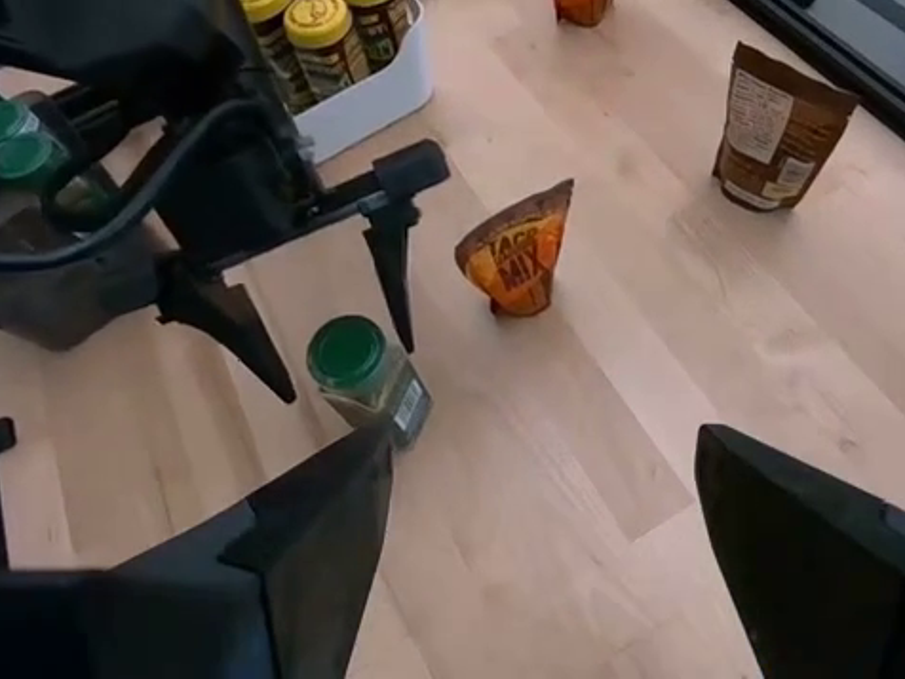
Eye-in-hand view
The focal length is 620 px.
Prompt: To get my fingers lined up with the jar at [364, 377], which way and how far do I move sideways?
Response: My estimate is 7.6 cm to the left.

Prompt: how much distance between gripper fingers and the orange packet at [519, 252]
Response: About 30.2 cm from the orange packet at [519, 252].

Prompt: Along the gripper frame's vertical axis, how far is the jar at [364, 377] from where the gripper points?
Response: For the arm to point straight at the jar at [364, 377], its up/down shift in the gripper's own frame is 8.0 cm down.

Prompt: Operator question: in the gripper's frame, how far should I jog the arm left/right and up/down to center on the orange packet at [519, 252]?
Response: Move 1.1 cm to the right and 3.3 cm down.

